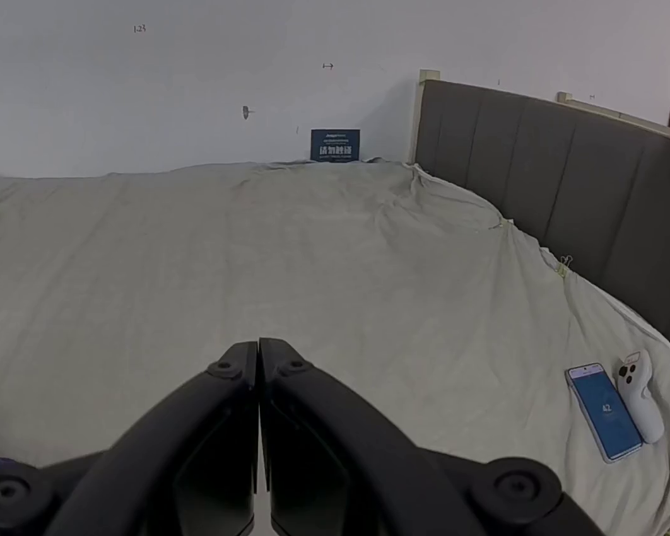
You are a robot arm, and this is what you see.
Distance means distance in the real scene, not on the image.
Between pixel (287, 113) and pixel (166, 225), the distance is 61.4 cm.
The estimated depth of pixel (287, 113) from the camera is 108.8 cm.
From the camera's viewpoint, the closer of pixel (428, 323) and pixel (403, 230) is pixel (428, 323).
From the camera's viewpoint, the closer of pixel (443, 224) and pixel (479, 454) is pixel (479, 454).
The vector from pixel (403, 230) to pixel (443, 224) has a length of 9.9 cm.
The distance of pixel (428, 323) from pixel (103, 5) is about 120.1 cm.
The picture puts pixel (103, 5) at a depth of 71.3 cm.
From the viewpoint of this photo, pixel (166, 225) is 69.0 cm away.
